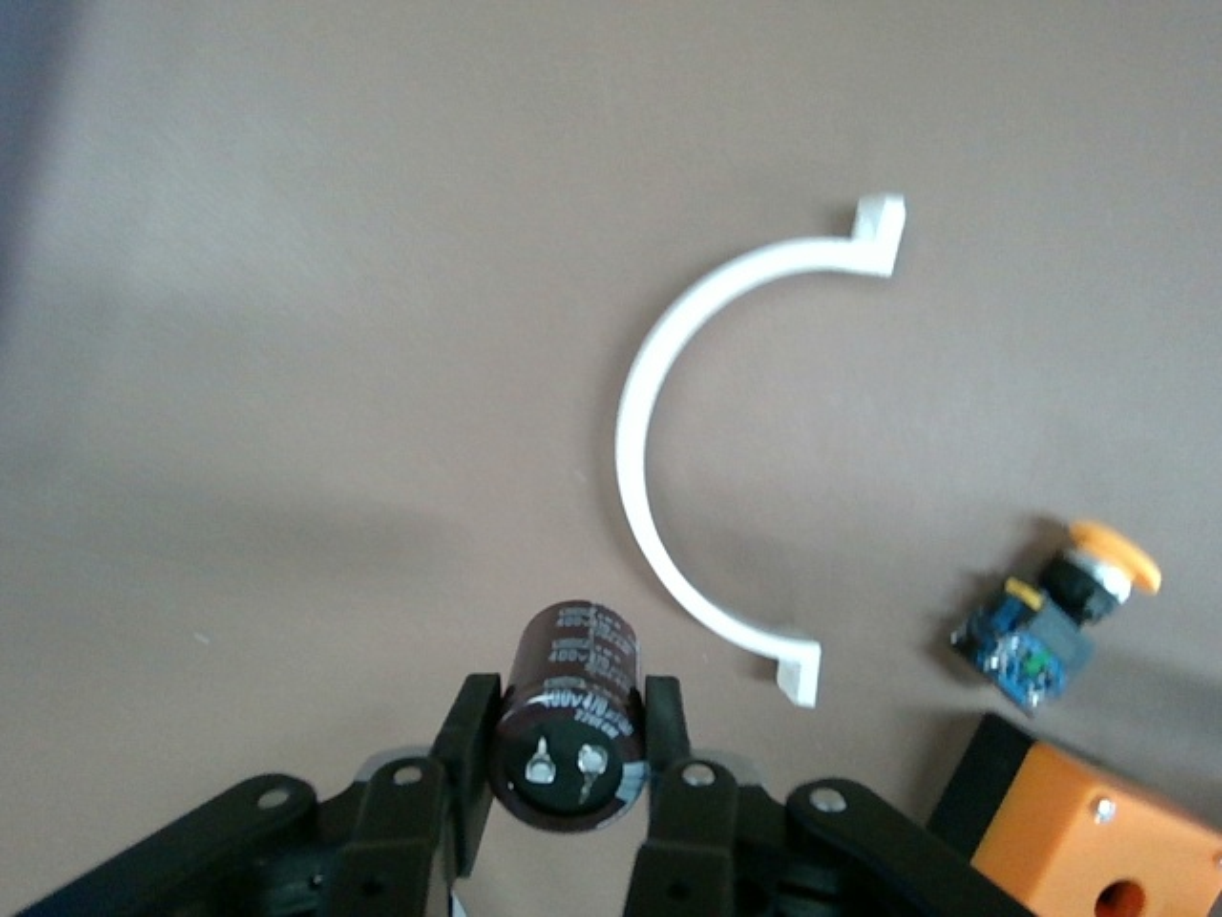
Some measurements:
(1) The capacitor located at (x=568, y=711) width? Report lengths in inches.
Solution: 1.1
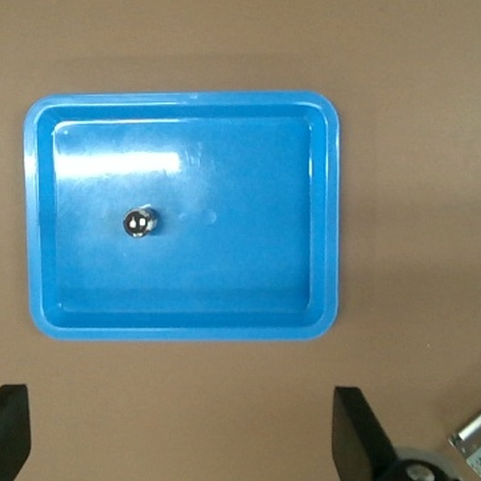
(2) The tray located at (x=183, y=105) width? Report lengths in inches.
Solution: 13.2
